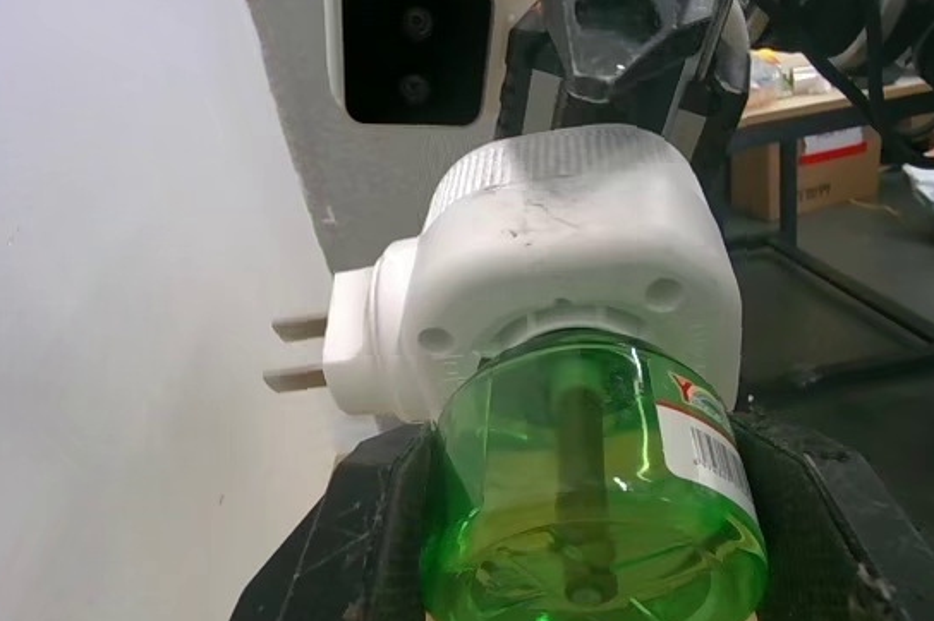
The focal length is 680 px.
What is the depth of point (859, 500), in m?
0.068
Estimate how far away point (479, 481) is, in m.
0.079
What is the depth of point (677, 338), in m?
0.105
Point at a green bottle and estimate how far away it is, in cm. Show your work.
Location: (593, 541)
Opposite edges: (430, 500), (751, 500)
Size in the image = 751 - 430 = 321 px
Physical size ≈ 3.8 cm
Depth = focal length · physical size / size in the image = 680 · 3.8 / 321 = 8.0 cm
